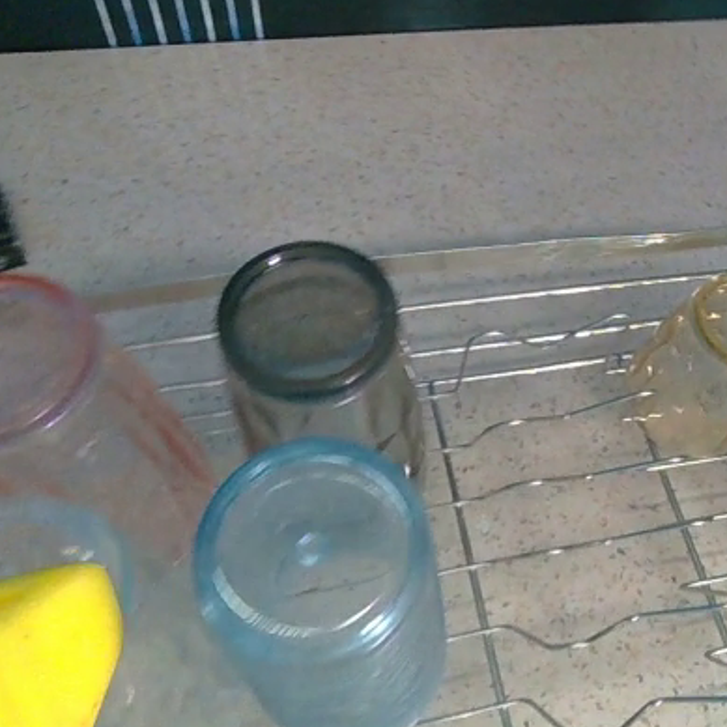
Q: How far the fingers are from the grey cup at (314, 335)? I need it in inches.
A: Something like 6.1in.
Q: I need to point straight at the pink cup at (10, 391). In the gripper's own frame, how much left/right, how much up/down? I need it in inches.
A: Move the gripper 5.5in left and 1.5in down.
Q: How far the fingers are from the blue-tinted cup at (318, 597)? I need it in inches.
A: Something like 4.5in.
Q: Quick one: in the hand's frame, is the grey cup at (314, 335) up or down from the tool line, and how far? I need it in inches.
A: It's 1.3in down.
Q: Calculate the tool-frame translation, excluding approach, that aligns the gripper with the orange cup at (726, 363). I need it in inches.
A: Move the gripper 4.3in right and 3.2in down.
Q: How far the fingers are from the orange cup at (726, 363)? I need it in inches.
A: Something like 10.1in.
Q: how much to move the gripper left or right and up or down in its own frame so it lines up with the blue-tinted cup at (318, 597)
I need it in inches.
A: You'd move 1.7in left and 3.0in down.
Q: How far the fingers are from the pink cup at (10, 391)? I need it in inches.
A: Something like 7.3in.
